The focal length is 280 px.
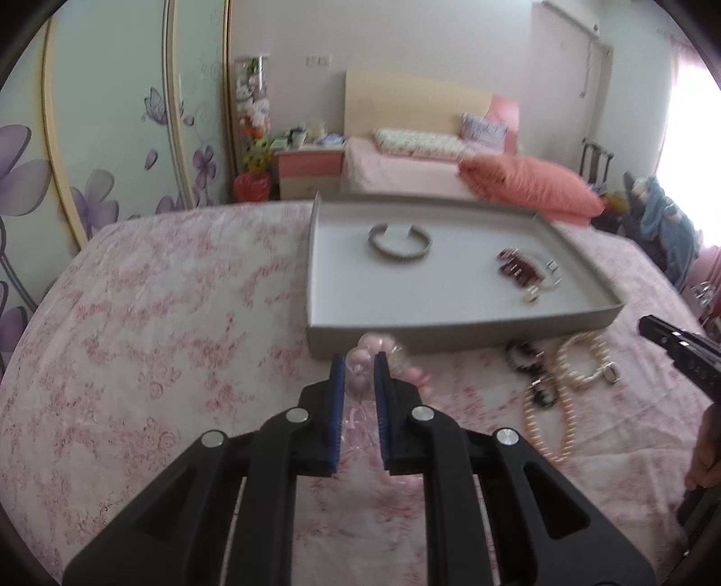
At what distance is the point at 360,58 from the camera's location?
1505mm

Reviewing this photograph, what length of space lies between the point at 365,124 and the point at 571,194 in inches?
59.52

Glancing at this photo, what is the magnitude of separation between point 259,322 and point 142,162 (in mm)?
1196

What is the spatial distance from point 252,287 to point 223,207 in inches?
7.93

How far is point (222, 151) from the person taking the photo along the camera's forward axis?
167.3 cm

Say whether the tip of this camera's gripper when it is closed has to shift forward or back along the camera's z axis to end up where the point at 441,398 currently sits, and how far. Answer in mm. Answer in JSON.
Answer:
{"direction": "forward", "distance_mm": 40}

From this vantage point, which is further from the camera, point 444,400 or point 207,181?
point 207,181

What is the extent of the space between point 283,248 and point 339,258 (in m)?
0.064

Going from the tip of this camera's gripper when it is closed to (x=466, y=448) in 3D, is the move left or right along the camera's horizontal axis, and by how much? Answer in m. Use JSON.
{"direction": "right", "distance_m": 0.028}

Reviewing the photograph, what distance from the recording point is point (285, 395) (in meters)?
0.166

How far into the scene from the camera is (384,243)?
11.70 inches

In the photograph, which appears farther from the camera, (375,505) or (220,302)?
(220,302)

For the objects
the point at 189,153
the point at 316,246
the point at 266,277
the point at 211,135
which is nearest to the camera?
the point at 266,277

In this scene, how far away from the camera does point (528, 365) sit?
0.619 ft

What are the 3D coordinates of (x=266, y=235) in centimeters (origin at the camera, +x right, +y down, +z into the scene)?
(-10.8, -6.8, 30.4)

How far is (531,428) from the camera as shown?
0.146 metres

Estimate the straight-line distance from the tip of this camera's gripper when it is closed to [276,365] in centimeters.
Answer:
7.8

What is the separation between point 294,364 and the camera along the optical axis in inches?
7.25

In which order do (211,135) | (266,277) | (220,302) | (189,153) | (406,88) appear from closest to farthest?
(220,302)
(266,277)
(189,153)
(211,135)
(406,88)

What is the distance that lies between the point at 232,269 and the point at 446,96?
88.16 inches

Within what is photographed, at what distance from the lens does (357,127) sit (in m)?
1.824

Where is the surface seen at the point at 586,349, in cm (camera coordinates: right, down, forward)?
(22.2, 5.4, 20.0)

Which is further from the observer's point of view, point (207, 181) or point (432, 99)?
point (432, 99)

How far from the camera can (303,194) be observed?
1.870 m

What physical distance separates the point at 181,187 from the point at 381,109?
4.918 feet

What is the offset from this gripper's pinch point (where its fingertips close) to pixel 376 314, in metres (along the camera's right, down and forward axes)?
(0.014, -0.018, 0.091)

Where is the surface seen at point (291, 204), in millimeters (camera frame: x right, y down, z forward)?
(-95, -126, 367)
